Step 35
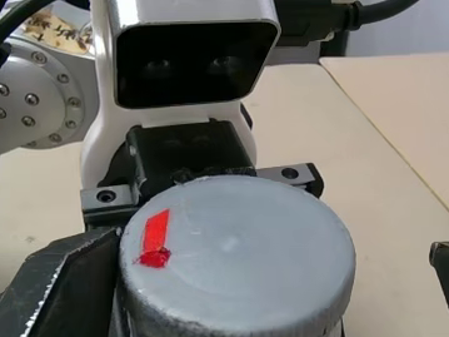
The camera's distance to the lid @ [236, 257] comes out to 9.1 cm.
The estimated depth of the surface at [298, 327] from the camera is 8.0 cm.
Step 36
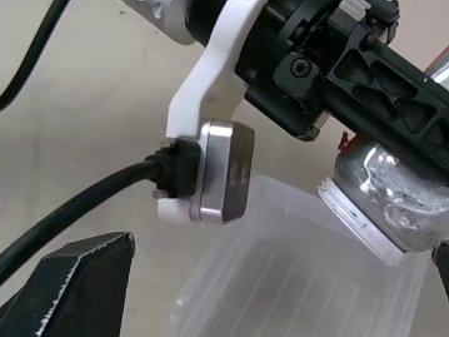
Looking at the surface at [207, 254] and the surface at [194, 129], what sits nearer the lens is the surface at [194, 129].
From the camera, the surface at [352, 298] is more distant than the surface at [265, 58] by 10.3 cm.
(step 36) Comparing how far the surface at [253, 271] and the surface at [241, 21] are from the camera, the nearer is the surface at [241, 21].
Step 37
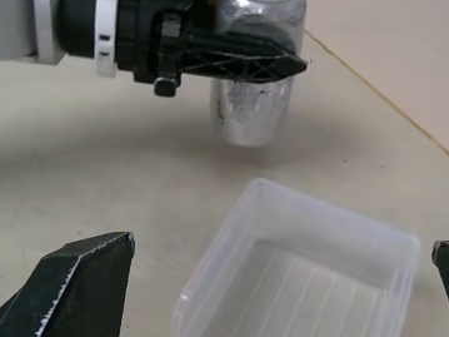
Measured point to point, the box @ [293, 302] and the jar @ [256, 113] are 11.6 cm apart.
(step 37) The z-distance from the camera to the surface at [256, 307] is 27.0 cm.
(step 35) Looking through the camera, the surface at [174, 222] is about 10.0 cm away.
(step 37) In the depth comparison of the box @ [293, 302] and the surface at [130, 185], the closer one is the box @ [293, 302].
